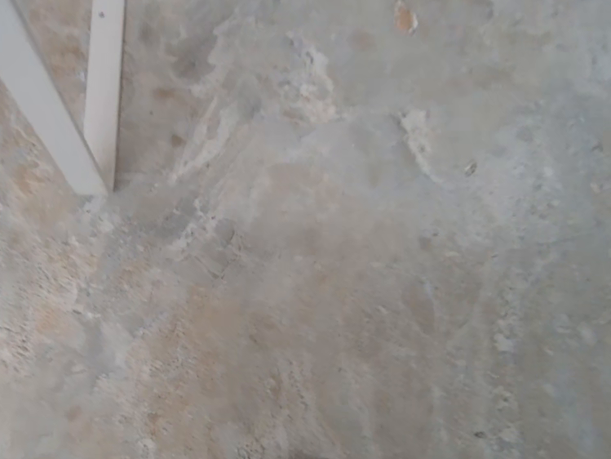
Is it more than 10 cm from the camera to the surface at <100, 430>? yes
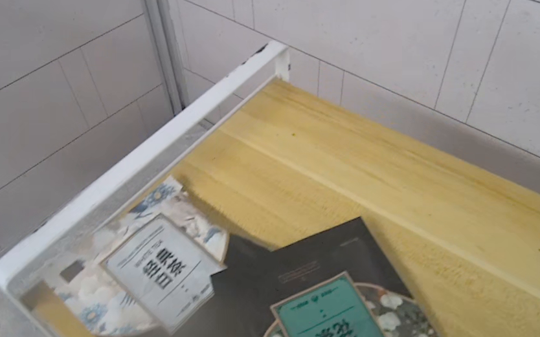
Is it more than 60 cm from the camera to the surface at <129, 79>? yes
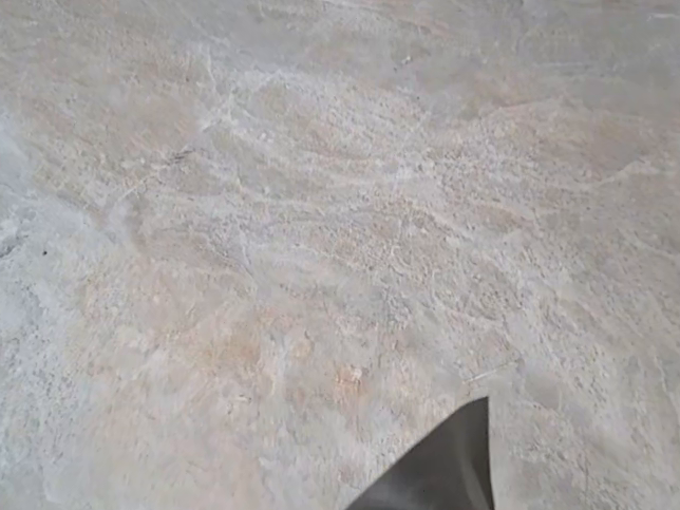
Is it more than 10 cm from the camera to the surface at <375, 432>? yes
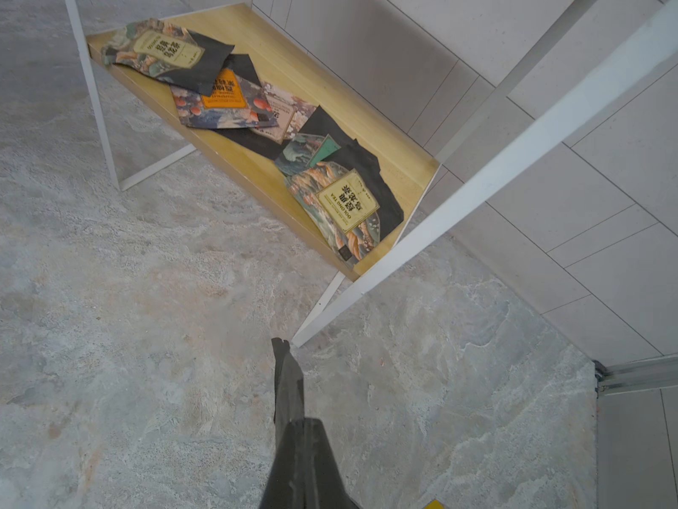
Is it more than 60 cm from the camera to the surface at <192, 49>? no
